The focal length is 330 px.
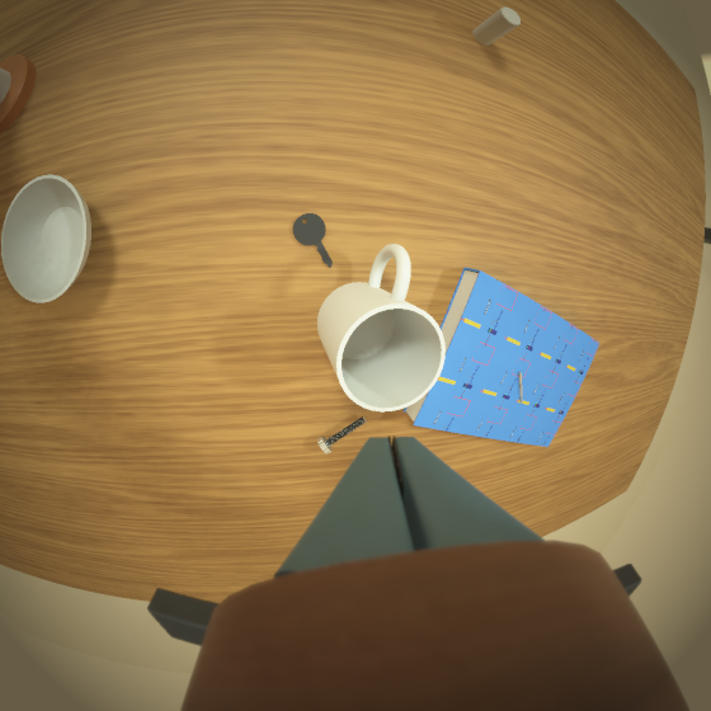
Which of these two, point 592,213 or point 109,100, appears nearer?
point 109,100

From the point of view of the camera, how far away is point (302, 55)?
194mm

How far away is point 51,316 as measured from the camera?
0.215 meters

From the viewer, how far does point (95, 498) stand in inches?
11.40

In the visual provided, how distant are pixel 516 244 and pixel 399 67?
0.215 meters

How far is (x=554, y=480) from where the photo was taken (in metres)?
0.483

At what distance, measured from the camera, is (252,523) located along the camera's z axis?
35.1cm

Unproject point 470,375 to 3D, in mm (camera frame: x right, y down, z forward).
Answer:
(115, 20, 310)

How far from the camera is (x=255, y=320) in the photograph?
271 mm

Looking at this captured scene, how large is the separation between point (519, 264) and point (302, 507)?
37.3 cm

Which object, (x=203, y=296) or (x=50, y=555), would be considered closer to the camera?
(x=203, y=296)

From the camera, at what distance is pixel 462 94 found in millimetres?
235

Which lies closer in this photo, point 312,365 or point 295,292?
point 295,292

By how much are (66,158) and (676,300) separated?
0.961 m

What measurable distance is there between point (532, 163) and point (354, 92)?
0.203 meters

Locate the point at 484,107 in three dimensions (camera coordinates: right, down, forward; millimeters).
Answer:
(130, -251, 243)

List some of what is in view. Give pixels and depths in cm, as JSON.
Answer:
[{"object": "mug", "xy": [384, 342], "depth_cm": 30.3}, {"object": "key", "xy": [311, 234], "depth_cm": 25.4}, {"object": "bowl", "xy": [46, 238], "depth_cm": 18.7}, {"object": "book", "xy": [494, 361], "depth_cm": 31.2}, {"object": "bolt", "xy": [338, 434], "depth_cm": 31.9}, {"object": "cylinder", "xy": [497, 26], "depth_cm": 17.6}]

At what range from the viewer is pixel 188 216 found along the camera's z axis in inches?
8.92
